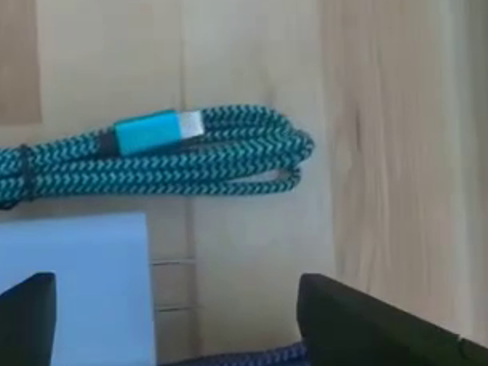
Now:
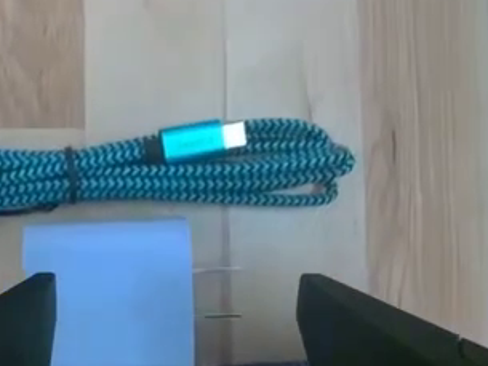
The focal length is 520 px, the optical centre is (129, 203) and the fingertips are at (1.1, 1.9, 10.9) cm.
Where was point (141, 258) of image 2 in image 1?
[95, 254]
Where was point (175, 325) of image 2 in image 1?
[135, 320]
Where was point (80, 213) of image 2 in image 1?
[36, 210]
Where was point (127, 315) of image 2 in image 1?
[89, 312]
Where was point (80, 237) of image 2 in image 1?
[38, 234]
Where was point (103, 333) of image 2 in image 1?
[61, 331]
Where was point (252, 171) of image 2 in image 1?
[209, 161]
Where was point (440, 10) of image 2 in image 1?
out of view
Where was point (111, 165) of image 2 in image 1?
[66, 160]
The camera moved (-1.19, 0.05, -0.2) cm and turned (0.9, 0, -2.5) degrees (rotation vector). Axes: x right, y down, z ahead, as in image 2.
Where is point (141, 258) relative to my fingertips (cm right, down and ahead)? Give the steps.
In image 1: (95, 254)
Lens distortion: small
Without the rotation = (95, 254) rotated by (-0.9, 0, 2.5) degrees = (93, 261)
Disparity in x = 93 - 141 = -48 px
Pixels from centre = 93 - 129 = -36 px
Depth = (focal length * move right - pixels from centre * move ahead) / disparity = (520 * (-1.19) - (-36) * (-0.2)) / (-48) = (-618.8 - 7.2) / (-48) = -626 / (-48) = 13.0 cm
Right of the camera = (x - centre x) * depth / focal length = (141 - 129) * 13.0 / 520 = 0.3 cm
Down from the camera = (y - centre y) * depth / focal length = (258 - 203) * 13.0 / 520 = 1.4 cm
Offset = (right, down, depth) - fingertips = (0.3, 1.4, 13.0) - (1.1, 1.9, 10.9) = (-0.8, -0.5, 2.1) cm
Between the fingers? no
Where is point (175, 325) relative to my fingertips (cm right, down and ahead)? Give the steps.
In image 1: (135, 320)
Lens distortion: small
Without the rotation = (135, 320) rotated by (-0.9, 0, 2.5) degrees = (130, 329)
Disparity in x = 130 - 175 = -45 px
Pixels from centre = 130 - 129 = 1 px
Depth = (focal length * move right - pixels from centre * move ahead) / disparity = (520 * (-1.19) - 1 * (-0.2)) / (-45) = (-618.8 - (-0.2)) / (-45) = -618.6 / (-45) = 13.7 cm
Right of the camera = (x - centre x) * depth / focal length = (175 - 129) * 13.7 / 520 = 1.2 cm
Down from the camera = (y - centre y) * depth / focal length = (325 - 203) * 13.7 / 520 = 3.2 cm
Offset = (right, down, depth) - fingertips = (1.2, 3.2, 13.7) - (1.1, 1.9, 10.9) = (0.1, 1.3, 2.8) cm
Between the fingers? no
